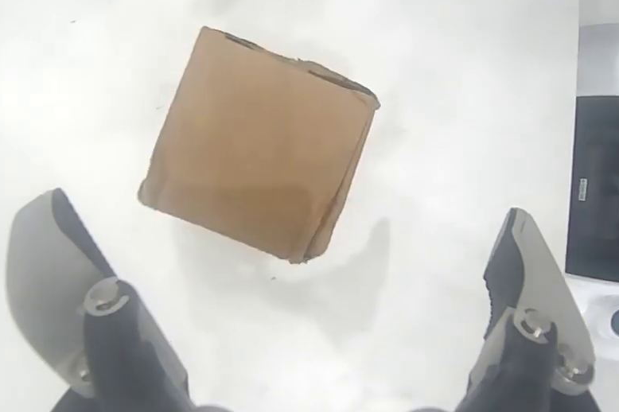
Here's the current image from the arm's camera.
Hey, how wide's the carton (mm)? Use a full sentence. A gripper closing on the carton needs an opening of about 82 mm.
